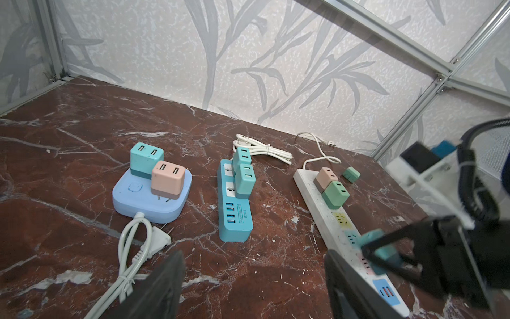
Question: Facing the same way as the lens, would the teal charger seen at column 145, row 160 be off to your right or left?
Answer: left

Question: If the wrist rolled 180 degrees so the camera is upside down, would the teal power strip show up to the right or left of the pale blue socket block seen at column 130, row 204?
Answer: left

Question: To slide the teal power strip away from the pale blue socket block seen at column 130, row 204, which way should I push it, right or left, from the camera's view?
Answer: right

